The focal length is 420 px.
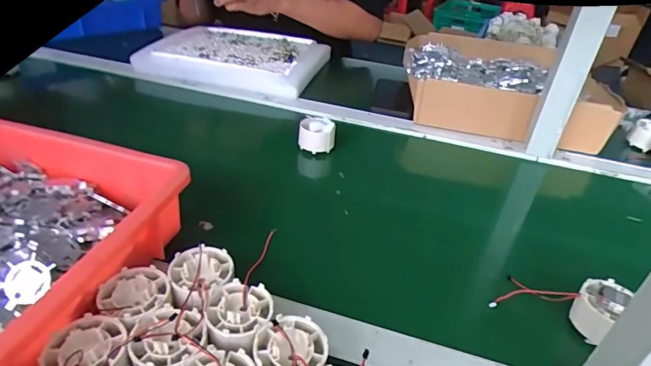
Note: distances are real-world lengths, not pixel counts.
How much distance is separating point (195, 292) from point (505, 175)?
64.6 centimetres

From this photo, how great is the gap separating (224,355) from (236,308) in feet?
0.16

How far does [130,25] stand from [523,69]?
2.894 ft

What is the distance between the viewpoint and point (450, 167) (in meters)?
0.80

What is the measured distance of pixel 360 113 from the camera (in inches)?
29.63

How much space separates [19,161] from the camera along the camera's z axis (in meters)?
0.44

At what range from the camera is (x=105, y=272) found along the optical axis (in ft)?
1.05

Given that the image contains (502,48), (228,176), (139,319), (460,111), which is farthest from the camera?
(228,176)

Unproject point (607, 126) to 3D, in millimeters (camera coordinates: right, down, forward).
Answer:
(446, -89, 667)

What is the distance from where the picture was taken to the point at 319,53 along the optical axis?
0.93m

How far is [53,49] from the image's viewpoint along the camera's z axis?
0.80 meters

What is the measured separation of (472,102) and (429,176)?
0.537 ft

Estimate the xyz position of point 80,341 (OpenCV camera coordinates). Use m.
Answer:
(-0.171, 0.110, 0.293)

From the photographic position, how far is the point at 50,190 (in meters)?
0.41

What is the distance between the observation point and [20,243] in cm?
36.7

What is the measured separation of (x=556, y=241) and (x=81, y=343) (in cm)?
80.1

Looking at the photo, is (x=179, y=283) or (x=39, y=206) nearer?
(x=179, y=283)

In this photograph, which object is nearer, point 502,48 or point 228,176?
point 502,48

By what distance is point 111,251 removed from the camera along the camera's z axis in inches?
12.29

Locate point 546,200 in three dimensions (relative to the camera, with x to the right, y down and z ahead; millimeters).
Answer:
(414, 32, 789)

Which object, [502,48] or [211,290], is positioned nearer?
[211,290]

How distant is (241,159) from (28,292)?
76.0cm

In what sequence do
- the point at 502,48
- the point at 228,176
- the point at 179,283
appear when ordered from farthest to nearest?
the point at 228,176 > the point at 502,48 > the point at 179,283
